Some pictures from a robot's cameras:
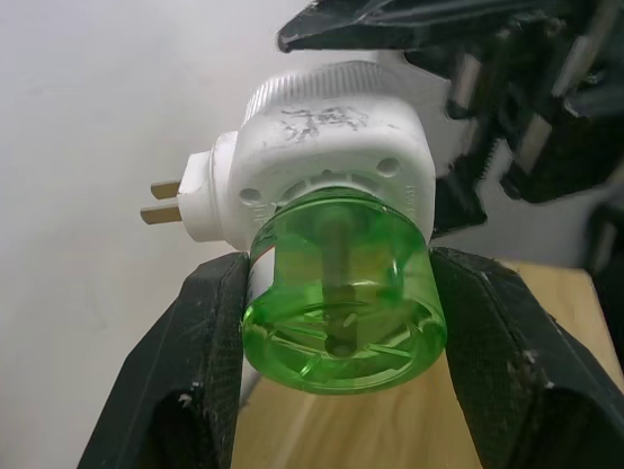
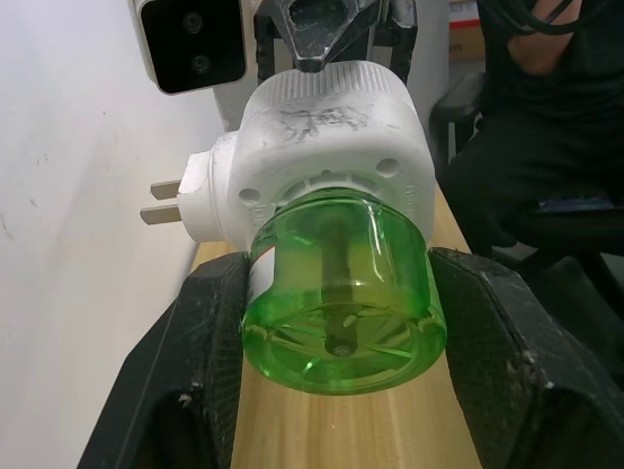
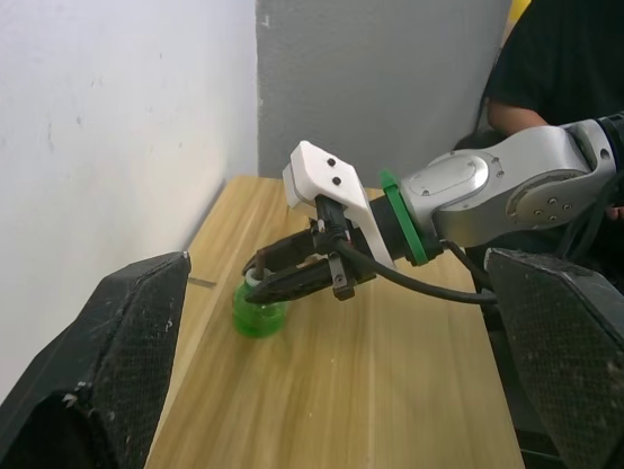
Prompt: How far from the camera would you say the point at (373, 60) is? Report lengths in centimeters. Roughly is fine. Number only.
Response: 69

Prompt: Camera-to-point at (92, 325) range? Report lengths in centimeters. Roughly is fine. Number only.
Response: 7

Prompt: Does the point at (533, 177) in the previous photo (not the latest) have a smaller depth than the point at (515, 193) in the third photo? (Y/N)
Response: N

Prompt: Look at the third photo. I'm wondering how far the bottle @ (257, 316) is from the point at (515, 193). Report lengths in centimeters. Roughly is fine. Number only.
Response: 20

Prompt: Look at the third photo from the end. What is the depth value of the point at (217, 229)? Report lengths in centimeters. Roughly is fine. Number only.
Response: 11

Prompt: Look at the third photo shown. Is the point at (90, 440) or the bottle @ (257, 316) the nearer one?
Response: point at (90, 440)

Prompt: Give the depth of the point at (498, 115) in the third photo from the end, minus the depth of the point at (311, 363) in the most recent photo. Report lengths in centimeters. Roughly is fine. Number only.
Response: -20

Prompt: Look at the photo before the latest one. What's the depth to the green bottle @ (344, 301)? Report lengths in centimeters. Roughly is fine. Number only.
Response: 8

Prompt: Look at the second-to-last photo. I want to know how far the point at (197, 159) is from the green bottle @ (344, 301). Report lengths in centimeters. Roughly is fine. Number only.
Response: 7

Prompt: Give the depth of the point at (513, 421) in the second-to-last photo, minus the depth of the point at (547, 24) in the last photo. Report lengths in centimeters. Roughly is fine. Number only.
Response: -80

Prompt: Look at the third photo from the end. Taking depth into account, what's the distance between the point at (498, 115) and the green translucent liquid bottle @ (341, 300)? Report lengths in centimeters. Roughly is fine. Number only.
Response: 9

